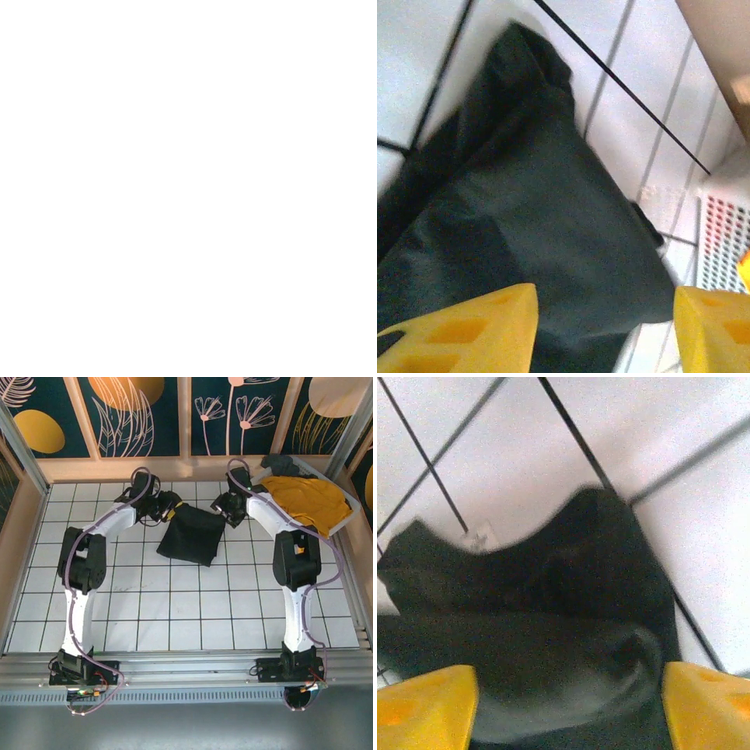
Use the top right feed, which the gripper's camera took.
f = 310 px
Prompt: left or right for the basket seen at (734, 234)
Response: right

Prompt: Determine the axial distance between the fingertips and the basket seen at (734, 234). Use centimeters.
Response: 24.4

